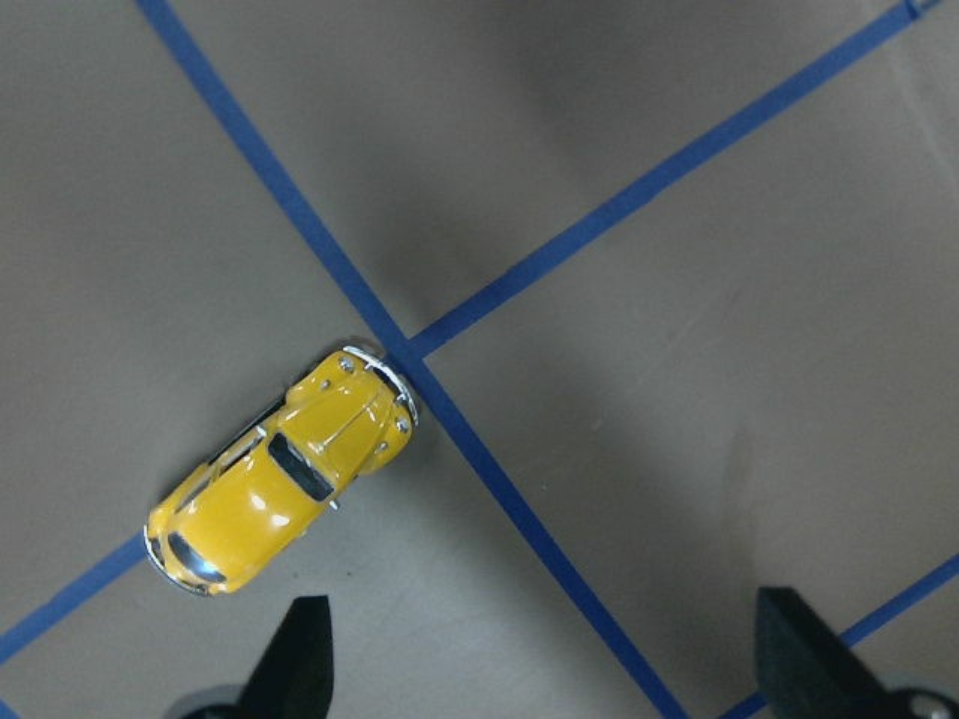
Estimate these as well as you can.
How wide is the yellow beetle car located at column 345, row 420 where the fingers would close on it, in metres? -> 0.045 m.
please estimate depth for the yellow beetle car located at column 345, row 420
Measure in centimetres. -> 26.8 cm.
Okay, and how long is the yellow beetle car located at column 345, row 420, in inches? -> 4.8 in.
